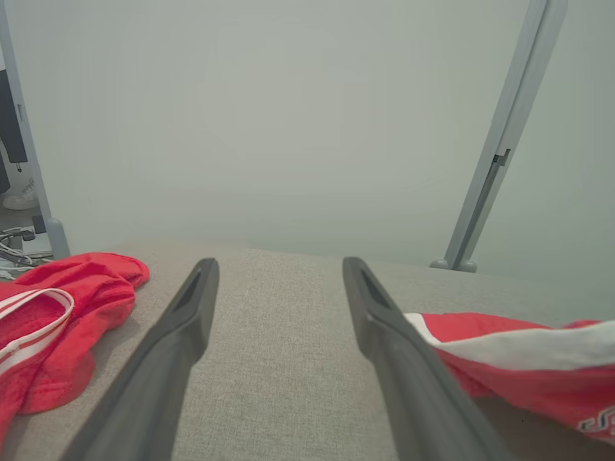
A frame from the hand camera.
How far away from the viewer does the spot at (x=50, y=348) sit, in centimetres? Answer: 20.4 cm.
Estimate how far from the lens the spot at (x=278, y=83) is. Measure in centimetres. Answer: 61.6 cm.
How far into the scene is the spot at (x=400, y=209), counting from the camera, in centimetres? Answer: 72.0 cm.
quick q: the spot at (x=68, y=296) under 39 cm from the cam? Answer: Yep.
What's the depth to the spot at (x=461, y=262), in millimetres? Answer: 785 mm.
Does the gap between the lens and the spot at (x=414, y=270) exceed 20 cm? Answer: Yep.
